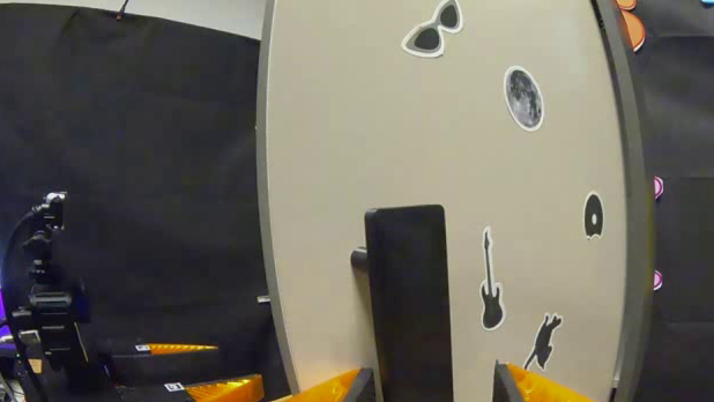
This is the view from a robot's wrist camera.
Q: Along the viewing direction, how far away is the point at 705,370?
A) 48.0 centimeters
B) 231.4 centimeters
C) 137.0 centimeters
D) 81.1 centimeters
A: A
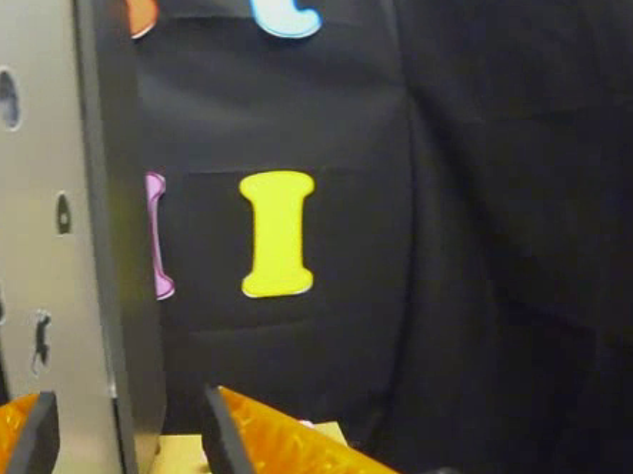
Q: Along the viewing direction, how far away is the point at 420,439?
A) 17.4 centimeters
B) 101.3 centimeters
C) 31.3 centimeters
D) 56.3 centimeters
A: D
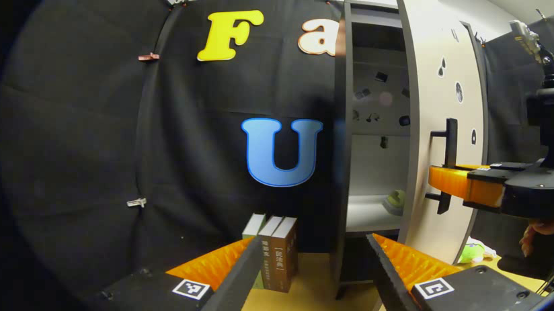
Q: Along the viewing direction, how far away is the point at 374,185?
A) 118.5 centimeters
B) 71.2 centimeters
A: B
